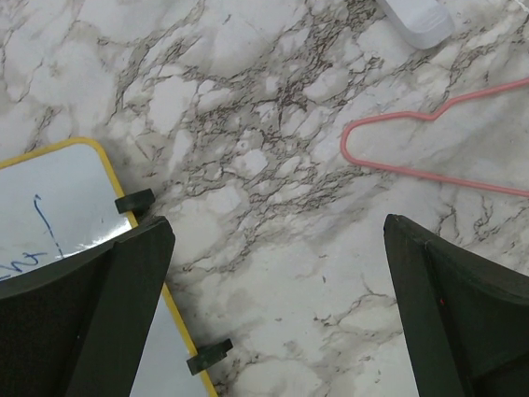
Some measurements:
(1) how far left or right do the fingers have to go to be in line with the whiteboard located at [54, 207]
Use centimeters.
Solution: 19.4 centimeters to the left
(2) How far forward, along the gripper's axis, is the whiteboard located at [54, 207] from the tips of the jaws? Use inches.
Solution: 3.8 inches
